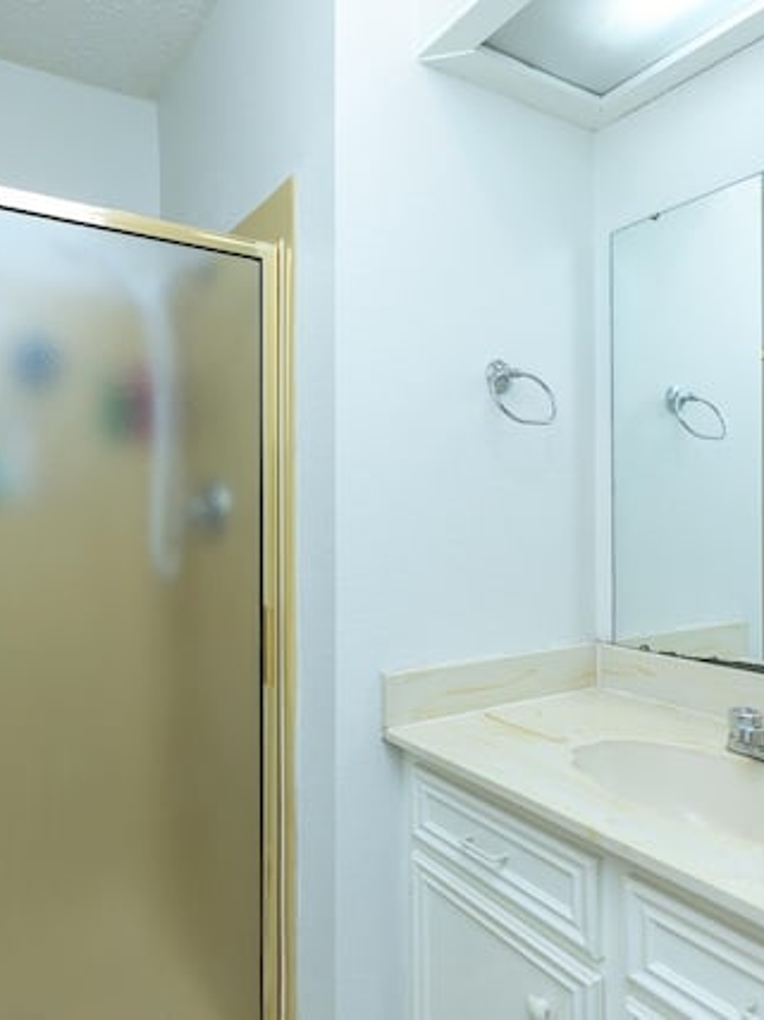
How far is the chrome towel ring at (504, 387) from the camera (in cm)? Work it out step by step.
Opposite edges: (485, 380), (557, 410)
True span ≈ 17.1 cm
Apparent span = √((557 - 485)² + (410 - 380)²) = 78 px
Focal length ≈ 660 px
Distance = focal length · true span / apparent span = 660 · 17.1 / 78 = 144.7 cm
